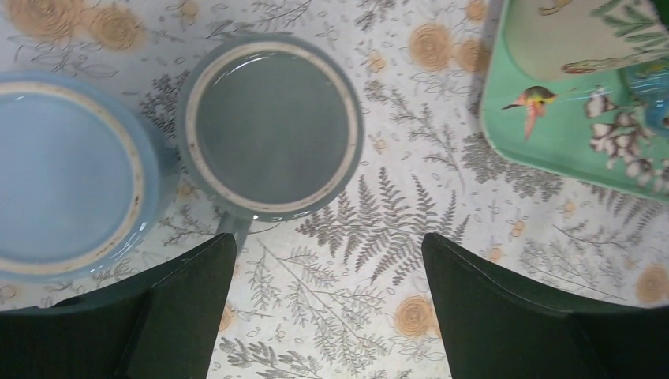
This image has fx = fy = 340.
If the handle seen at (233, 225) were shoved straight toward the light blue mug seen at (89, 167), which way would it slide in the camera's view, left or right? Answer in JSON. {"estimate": "left"}
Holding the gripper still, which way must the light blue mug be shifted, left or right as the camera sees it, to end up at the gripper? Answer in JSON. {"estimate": "right"}
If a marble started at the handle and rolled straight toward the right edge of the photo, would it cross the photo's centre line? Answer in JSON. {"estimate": "yes"}
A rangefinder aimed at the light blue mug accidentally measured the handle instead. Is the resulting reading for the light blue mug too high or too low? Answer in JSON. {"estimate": "too high"}
